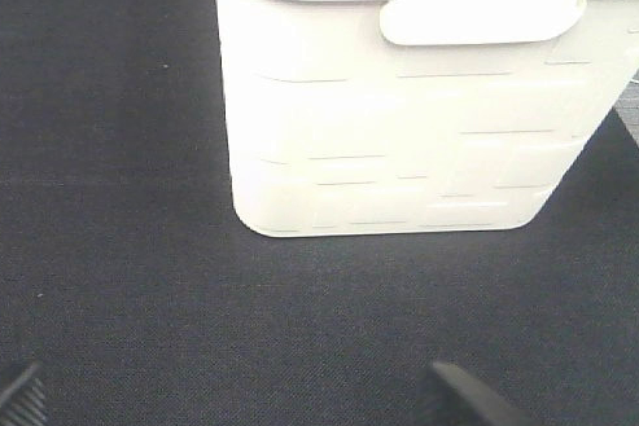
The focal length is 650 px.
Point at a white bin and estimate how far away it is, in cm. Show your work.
Location: (411, 97)
Edge pixels: (224, 95), (618, 95)
Apparent span = 618 - 224 = 394 px
Actual span ~ 19.6 cm
Depth = focal length * actual span / apparent span = 650 * 19.6 / 394 = 32.3 cm
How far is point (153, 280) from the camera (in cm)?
40.5
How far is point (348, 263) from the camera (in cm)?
41.3
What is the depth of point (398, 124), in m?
0.336
